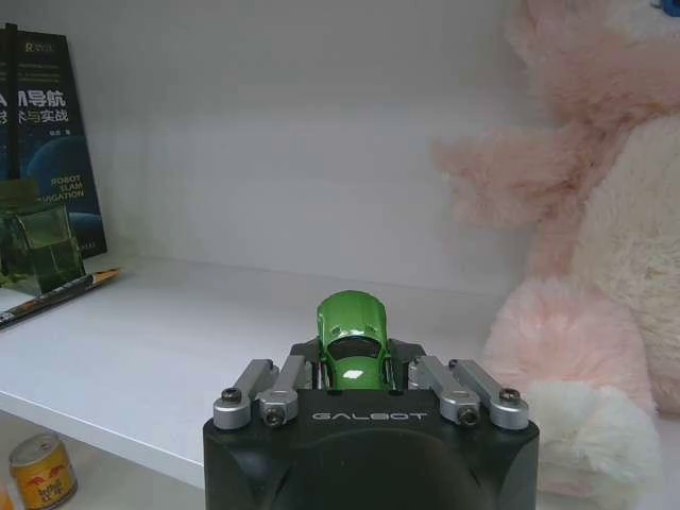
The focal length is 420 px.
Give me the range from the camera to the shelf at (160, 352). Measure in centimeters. 31.0 cm.
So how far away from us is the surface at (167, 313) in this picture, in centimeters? 37.0 cm.
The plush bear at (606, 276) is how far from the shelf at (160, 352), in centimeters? 29.2 cm.
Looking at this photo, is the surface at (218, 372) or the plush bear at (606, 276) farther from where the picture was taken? The surface at (218, 372).
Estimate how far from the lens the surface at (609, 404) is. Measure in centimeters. 14.6 cm.
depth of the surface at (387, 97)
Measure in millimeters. 344 mm.
